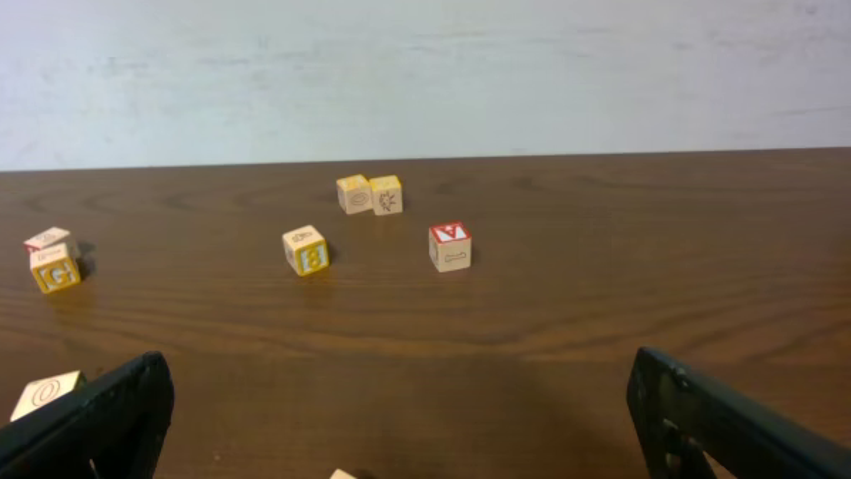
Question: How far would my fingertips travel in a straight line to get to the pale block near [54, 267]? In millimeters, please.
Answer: 432 mm

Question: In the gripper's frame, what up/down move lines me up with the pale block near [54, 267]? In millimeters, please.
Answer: down 136 mm

